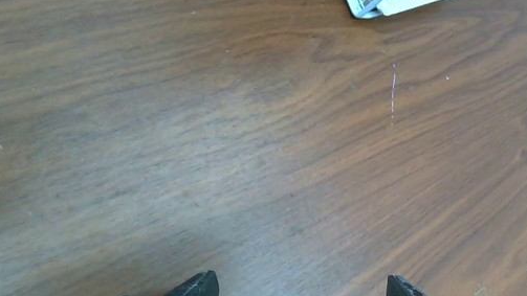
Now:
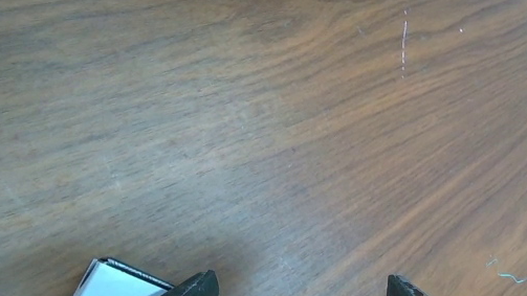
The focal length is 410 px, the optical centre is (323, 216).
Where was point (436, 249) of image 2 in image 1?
[425, 280]
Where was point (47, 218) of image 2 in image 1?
[81, 262]
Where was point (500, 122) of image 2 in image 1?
[486, 160]
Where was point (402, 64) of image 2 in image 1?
[392, 112]
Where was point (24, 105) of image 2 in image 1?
[64, 169]
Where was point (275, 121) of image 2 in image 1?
[275, 171]
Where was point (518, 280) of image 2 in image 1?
out of view
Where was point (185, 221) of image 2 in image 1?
[196, 261]
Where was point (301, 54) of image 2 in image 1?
[298, 111]
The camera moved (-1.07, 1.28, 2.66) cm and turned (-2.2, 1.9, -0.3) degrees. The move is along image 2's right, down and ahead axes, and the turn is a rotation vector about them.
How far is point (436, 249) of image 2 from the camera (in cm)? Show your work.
Match in image 1: (425, 280)
Lens distortion: small
Without the rotation = (425, 280) rotated by (2.2, -1.9, 0.3) degrees = (410, 264)
Shift in x = 410 - 436 = -26 px
Pixels from centre = 410 - 323 = 87 px
Depth = (focal length × move right - pixels from centre × move ahead) / shift = (410 × (-1.07) - 87 × 2.66) / (-26) = (-438.7 - 231.42) / (-26) = -670.12 / (-26) = 25.8 cm
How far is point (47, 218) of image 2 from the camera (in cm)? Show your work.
Match in image 1: (81, 262)
Lens distortion: small
Without the rotation = (81, 262) rotated by (2.2, -1.9, 0.3) degrees = (63, 246)
Shift in y = 246 - 218 = 28 px
Pixels from centre = 246 - 216 = 30 px
Depth = (focal length × move down - pixels from centre × move ahead) / shift = (410 × 1.28 - 30 × 2.66) / 28 = (524.8 - 79.8) / 28 = 445 / 28 = 15.9 cm
